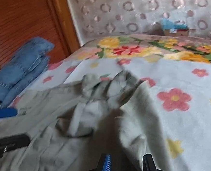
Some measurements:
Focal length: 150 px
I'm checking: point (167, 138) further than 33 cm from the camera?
no

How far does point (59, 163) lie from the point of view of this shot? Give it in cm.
I'd say 22.8 cm.

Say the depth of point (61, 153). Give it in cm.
Somewhere near 24.3 cm.

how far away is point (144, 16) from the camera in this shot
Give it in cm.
Its depth is about 188.7 cm.

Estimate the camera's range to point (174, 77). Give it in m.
Close to 0.405 m.

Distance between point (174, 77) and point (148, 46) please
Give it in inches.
Roughly 34.6 in.

